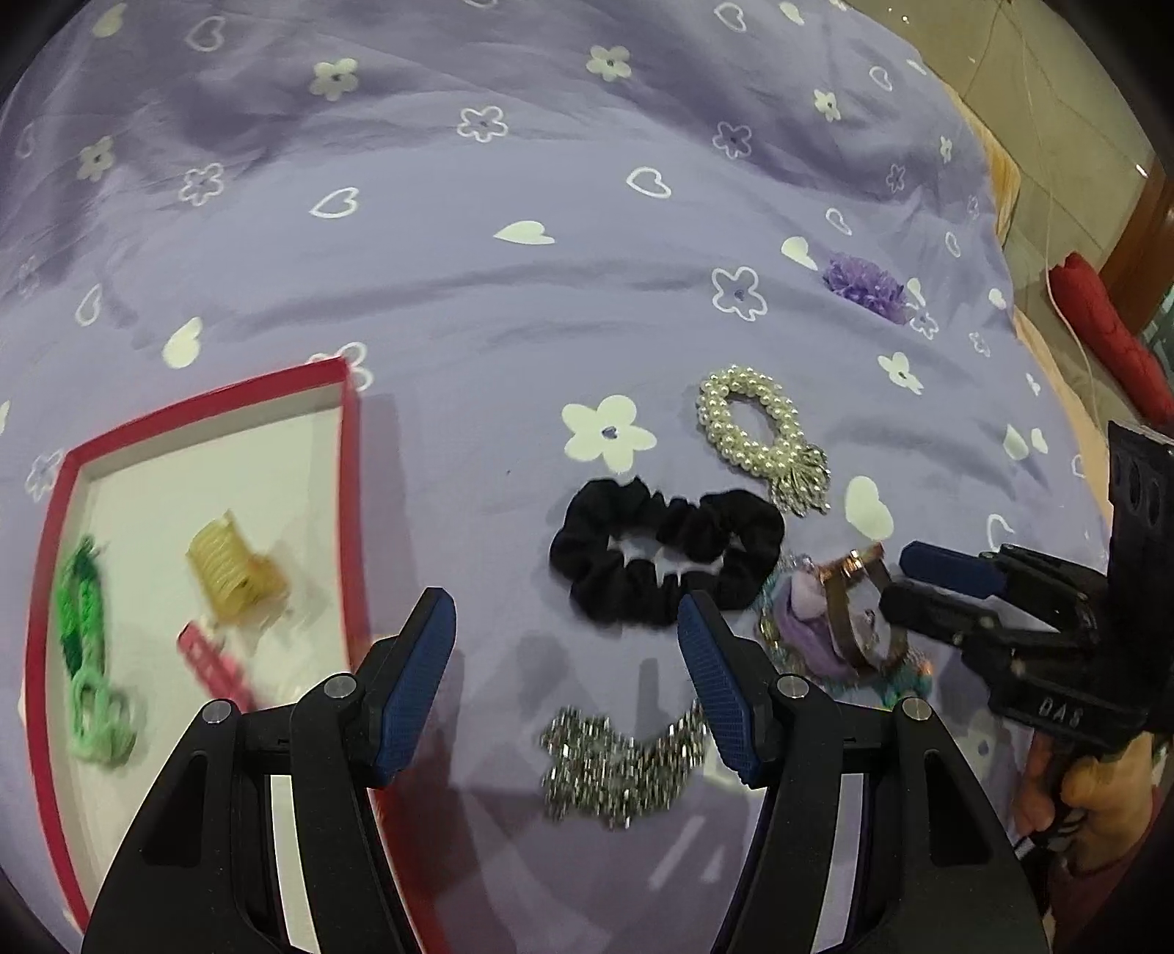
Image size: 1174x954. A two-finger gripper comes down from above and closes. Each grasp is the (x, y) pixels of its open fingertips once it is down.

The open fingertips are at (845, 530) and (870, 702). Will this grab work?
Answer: Yes

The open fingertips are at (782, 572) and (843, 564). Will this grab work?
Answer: No

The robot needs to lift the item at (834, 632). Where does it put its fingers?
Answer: [[804, 566], [861, 619]]

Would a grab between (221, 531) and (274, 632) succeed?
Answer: Yes

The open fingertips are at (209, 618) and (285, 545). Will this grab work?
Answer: Yes

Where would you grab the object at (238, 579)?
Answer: [[197, 602], [297, 551]]

